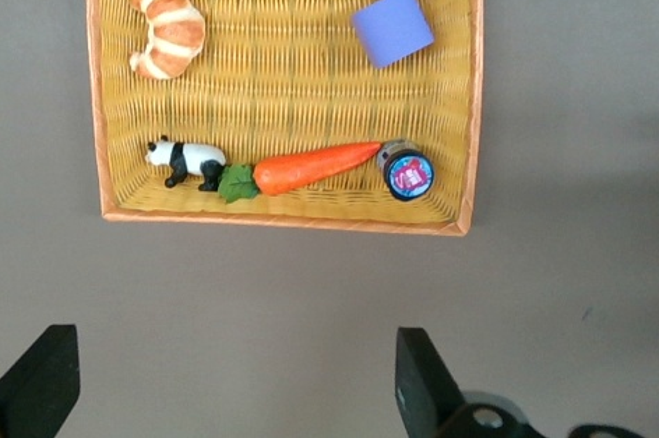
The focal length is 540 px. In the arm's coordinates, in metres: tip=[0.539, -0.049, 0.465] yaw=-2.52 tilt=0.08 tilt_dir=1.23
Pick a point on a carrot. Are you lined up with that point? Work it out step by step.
Carrot: pixel (292, 170)
Spot straight below the gripper: (290, 155)
Gap right in the picture ~ 0.003 m
Gap up in the picture ~ -0.015 m
Picture right, in the arm's axes = (cos(yaw), sin(yaw)) = (cos(-2.52), sin(-2.52)) = (-0.813, -0.582)
Picture up, in the arm's axes = (-sin(yaw), cos(yaw)) = (0.582, -0.813)
Move = gap right * picture right + gap up * picture up = 0.003 * (-0.813, -0.582) + (-0.015) * (0.582, -0.813) = (-0.011, 0.010) m
Target = tip + move = (0.539, -0.049) + (-0.011, 0.010) = (0.528, -0.039) m
Length of the move = sqrt((-0.011)**2 + 0.010**2) = 0.015 m
Lined up (within 0.02 m)? 0.015 < 0.02, so yes
